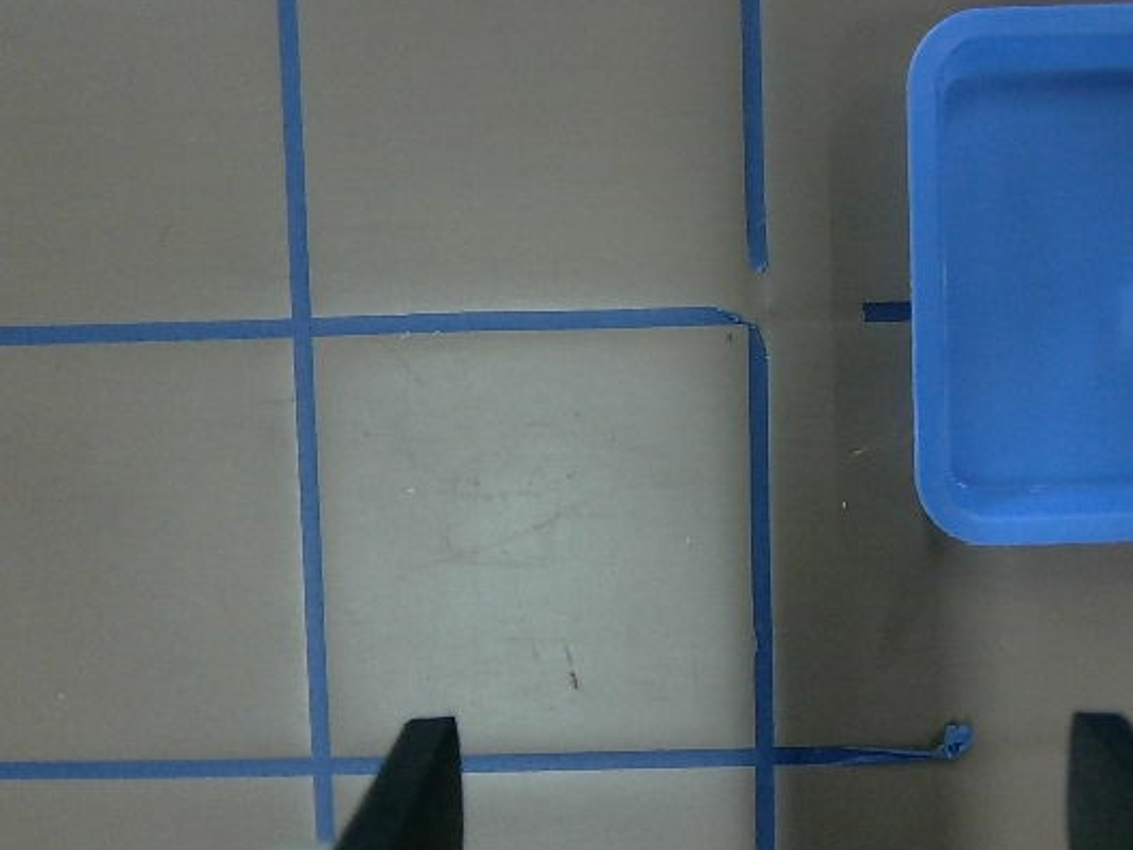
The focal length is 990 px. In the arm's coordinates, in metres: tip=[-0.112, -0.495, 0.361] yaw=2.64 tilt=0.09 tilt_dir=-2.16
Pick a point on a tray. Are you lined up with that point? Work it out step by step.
Tray: at (1073, 172)
Going straight down, the gripper lands at: (716, 462)
Gap right in the picture ≈ 0.190 m
Gap up in the picture ≈ 0.149 m
Picture right, in the arm's axes = (cos(yaw), sin(yaw)) = (cos(2.64), sin(2.64)) = (-0.877, 0.481)
Picture up, in the arm's axes = (-sin(yaw), cos(yaw)) = (-0.481, -0.877)
Move = gap right × picture right + gap up × picture up = 0.190 × (-0.877, 0.481) + 0.149 × (-0.481, -0.877) = (-0.238, -0.039) m
New position = tip + move = (-0.112, -0.495) + (-0.238, -0.039) = (-0.350, -0.534) m
Length of the move = √((-0.238)² + (-0.039)²) = 0.241 m
Lined up (within 0.02 m)? 0.241 ≥ 0.02, so no
